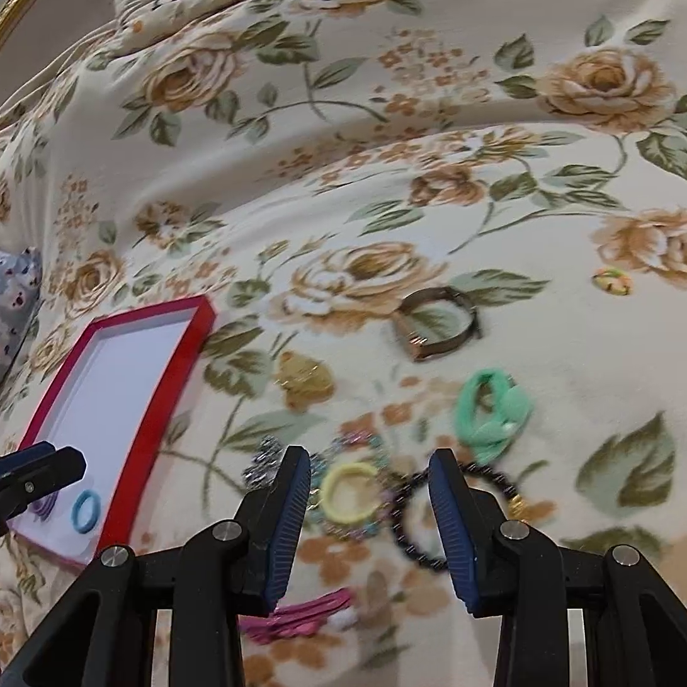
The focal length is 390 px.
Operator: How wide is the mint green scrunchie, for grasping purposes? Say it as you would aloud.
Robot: four centimetres
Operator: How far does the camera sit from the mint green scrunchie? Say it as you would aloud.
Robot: nineteen centimetres
